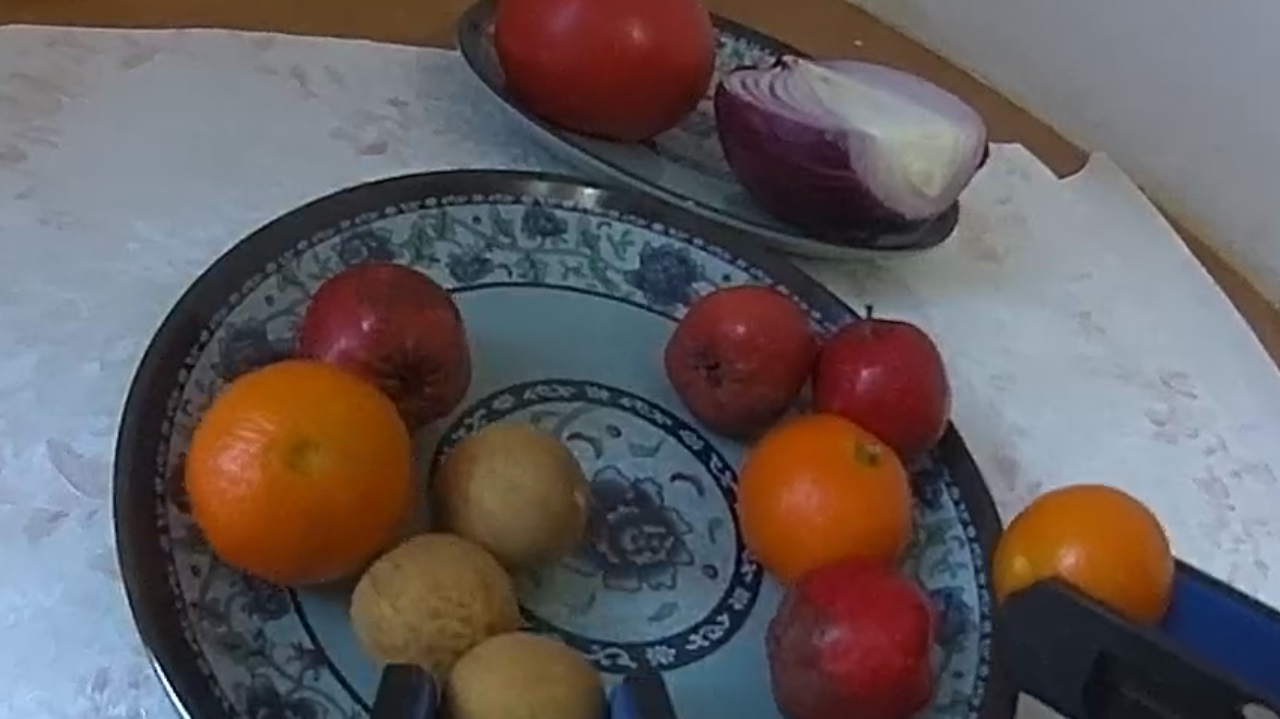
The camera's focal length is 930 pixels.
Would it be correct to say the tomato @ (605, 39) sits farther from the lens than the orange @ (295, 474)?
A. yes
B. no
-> A
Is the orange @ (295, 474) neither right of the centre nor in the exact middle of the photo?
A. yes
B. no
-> A
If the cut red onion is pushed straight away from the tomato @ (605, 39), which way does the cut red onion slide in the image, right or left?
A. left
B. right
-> B
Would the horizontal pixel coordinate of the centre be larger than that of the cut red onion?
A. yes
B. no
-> B
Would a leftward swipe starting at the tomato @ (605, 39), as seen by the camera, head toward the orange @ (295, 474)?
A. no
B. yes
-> B
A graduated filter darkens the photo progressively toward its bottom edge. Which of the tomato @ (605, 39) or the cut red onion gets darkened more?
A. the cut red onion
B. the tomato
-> A
